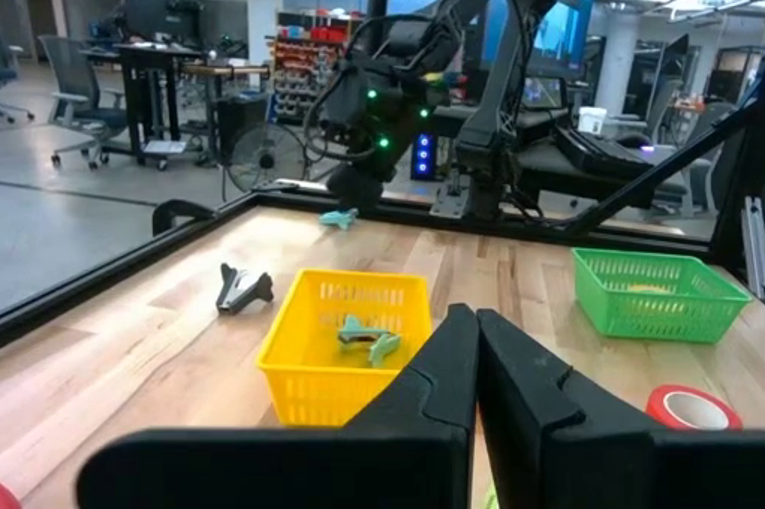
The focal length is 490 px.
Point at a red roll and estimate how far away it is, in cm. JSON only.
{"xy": [684, 409], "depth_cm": 37.1}
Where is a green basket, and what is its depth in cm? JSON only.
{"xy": [684, 313], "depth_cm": 49.2}
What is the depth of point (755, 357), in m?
0.49
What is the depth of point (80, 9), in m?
3.70
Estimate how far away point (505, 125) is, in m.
0.69
